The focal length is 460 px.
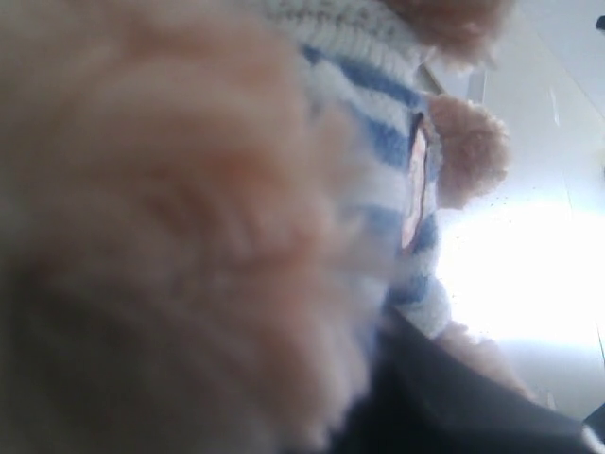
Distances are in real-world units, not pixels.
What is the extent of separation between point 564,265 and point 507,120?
0.250 m

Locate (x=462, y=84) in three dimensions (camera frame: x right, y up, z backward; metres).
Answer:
(0.206, 0.154, -0.594)

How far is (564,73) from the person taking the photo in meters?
1.152

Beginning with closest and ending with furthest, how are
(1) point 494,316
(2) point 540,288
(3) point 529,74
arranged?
1. (1) point 494,316
2. (2) point 540,288
3. (3) point 529,74

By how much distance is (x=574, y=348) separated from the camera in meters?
0.677

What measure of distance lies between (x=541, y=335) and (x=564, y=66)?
0.843 meters

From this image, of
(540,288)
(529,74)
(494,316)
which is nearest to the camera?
(494,316)

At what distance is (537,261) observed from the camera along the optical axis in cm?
65.0

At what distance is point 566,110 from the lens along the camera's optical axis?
3.480ft

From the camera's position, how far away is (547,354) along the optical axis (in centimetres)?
59.3

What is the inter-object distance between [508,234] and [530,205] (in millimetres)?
130

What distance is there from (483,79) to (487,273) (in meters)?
0.290

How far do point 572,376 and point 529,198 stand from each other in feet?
0.828

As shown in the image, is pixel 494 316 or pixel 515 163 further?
pixel 515 163

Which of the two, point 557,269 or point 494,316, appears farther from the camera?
point 557,269

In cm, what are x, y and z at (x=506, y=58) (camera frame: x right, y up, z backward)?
(34.3, 24.6, -78.3)

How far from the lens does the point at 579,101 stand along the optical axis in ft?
3.942

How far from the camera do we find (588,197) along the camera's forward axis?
100.5 cm

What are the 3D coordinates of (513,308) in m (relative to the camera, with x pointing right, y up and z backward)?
(0.249, -0.120, -0.549)

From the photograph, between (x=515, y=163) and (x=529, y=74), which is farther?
(x=529, y=74)

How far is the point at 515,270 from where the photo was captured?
1.904ft

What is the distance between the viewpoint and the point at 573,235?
83.1 centimetres

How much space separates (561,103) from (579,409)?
67.1cm
